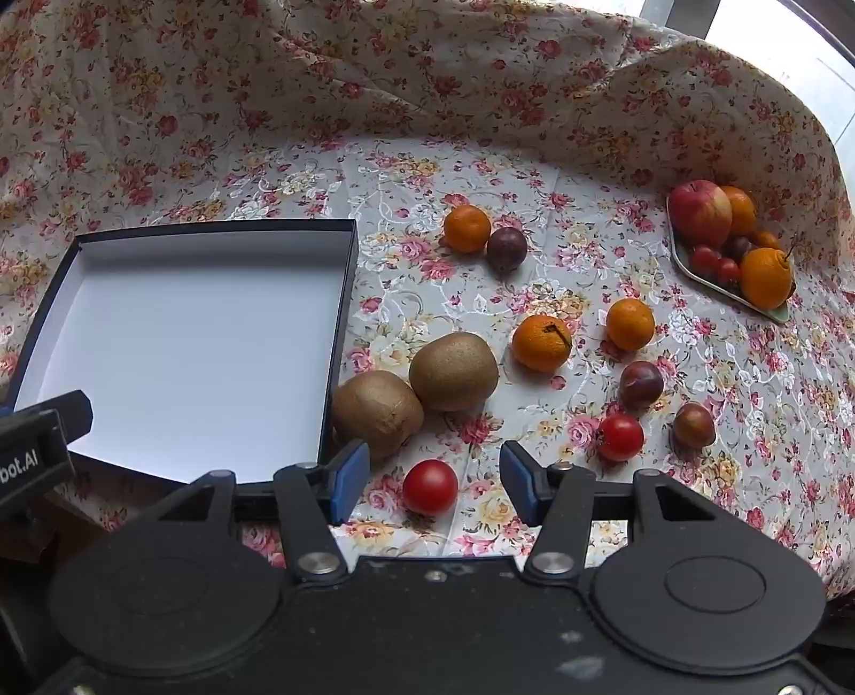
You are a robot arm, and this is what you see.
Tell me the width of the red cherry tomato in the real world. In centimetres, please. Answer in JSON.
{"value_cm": 3.3}
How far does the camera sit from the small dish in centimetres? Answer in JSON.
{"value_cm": 33.2}
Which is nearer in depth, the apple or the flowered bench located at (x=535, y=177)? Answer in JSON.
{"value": "apple"}
